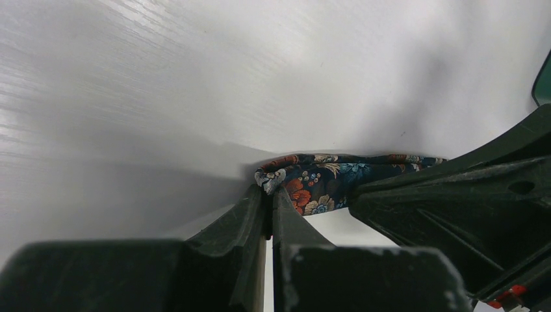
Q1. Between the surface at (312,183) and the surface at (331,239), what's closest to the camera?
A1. the surface at (312,183)

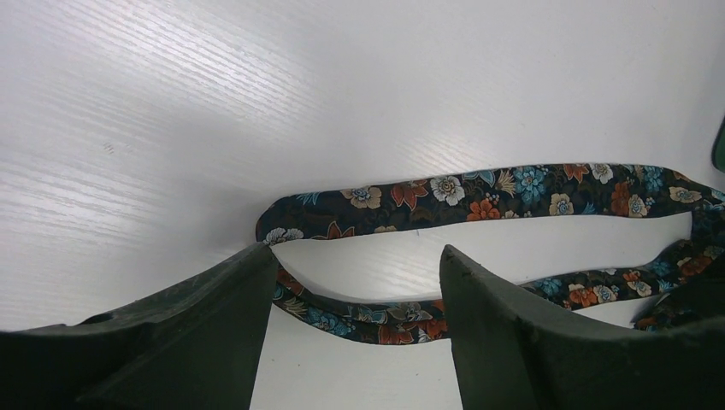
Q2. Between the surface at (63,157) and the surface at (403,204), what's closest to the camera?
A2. the surface at (63,157)

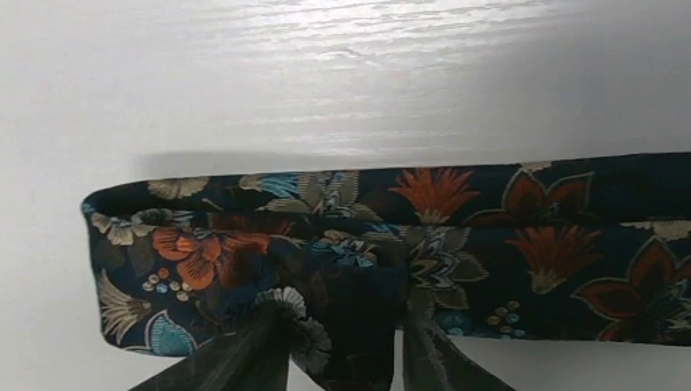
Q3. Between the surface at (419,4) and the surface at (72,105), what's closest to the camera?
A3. the surface at (419,4)

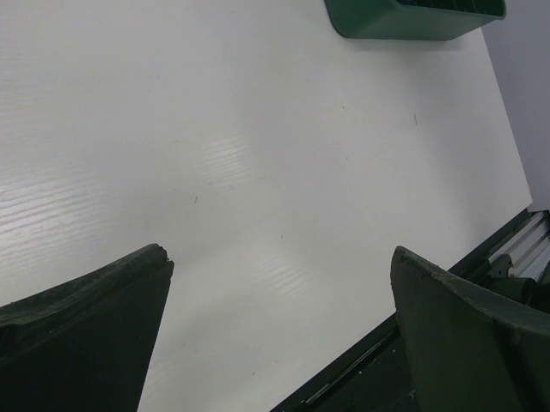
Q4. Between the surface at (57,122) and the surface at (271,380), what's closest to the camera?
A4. the surface at (57,122)

